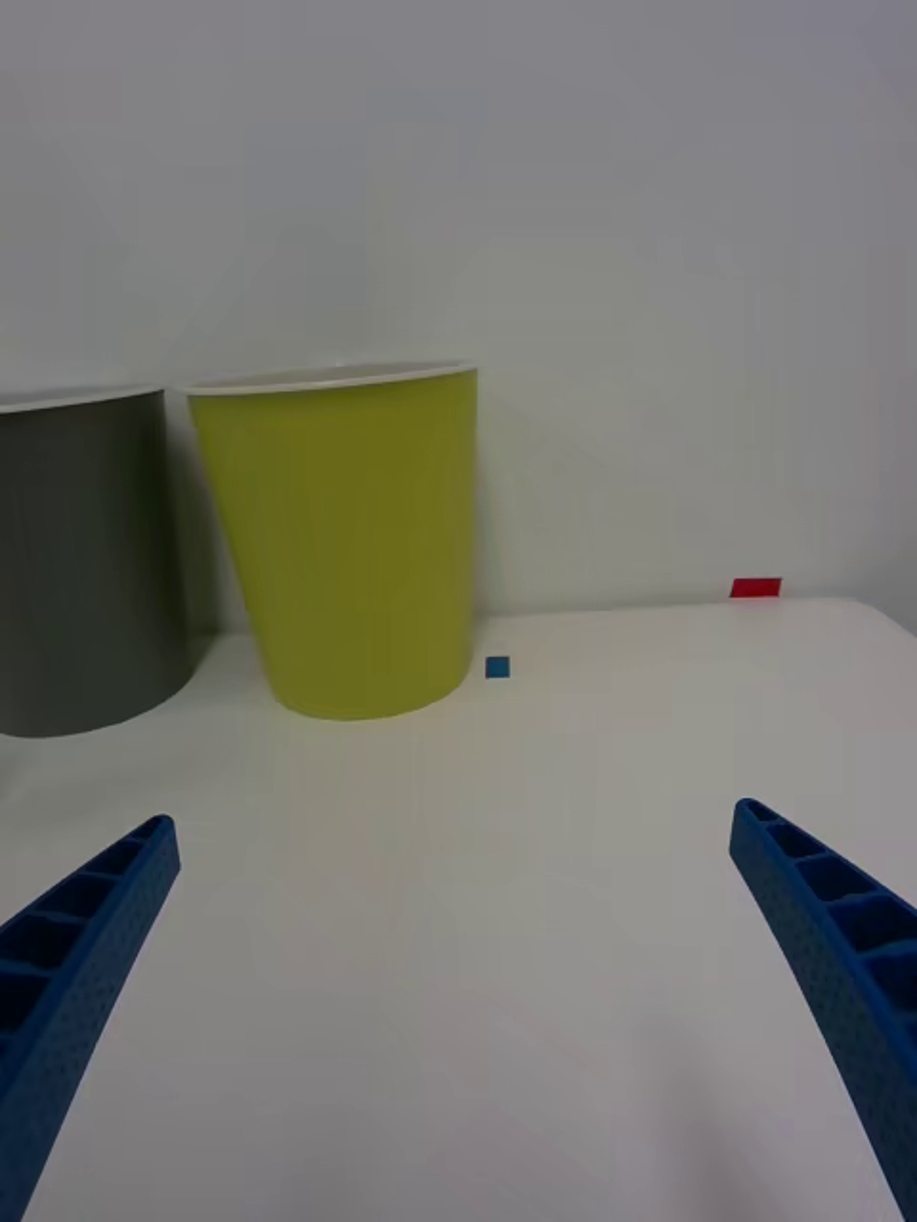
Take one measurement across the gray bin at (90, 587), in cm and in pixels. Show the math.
True size ≈ 23.3 cm
Edges: (95, 392), (95, 726)
Size in pixels = 726 − 392 = 334 px
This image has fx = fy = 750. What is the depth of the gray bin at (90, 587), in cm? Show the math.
Distance = focal length × true size / size in pixels = 750 × 23.3 / 334 = 52.3 cm
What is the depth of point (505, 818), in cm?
41.6
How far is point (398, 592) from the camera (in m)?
0.494
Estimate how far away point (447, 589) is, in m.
0.523
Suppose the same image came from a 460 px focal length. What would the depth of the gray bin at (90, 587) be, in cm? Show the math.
Distance = focal length × true size / size in pixels = 460 × 23.3 / 334 = 32.1 cm
